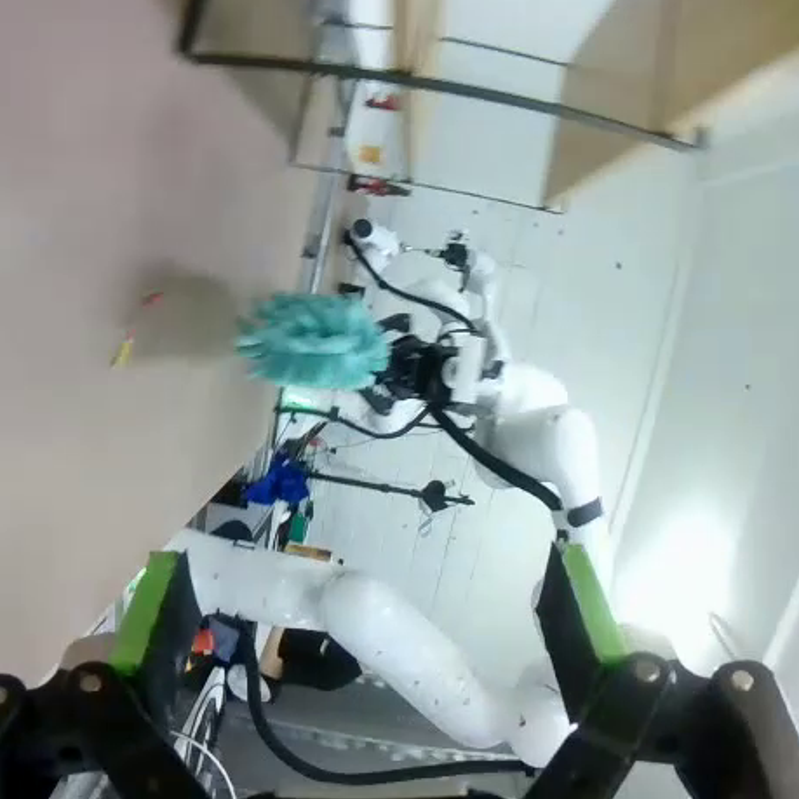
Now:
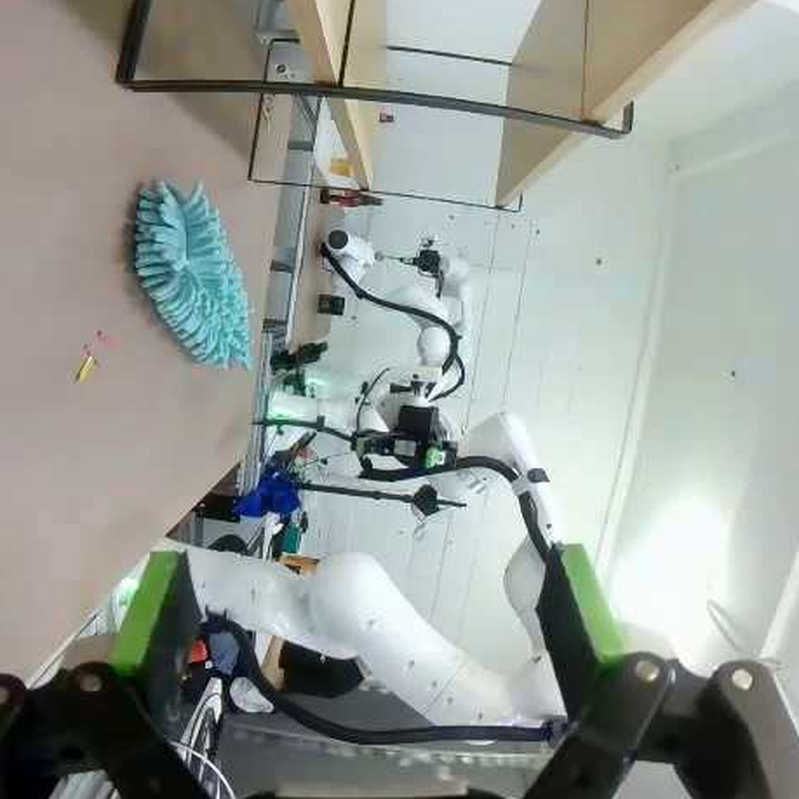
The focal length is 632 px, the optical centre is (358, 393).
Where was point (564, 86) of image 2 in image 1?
[630, 93]
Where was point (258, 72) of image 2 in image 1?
[307, 53]
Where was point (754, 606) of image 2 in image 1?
[755, 620]
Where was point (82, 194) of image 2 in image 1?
[133, 168]
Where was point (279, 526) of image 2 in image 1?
[286, 515]
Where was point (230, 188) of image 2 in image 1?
[271, 172]
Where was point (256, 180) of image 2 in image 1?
[296, 164]
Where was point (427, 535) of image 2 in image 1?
[432, 531]
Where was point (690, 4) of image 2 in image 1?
[790, 30]
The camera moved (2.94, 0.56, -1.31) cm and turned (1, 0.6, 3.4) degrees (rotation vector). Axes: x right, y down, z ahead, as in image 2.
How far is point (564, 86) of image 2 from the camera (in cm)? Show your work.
Match in image 1: (630, 93)
Lens distortion: too large to triangulate
Depth by eye ≈ 40.9 cm
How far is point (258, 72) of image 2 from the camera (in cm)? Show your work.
Match in image 1: (307, 53)
Lens distortion: too large to triangulate
Depth by eye ≈ 73.4 cm
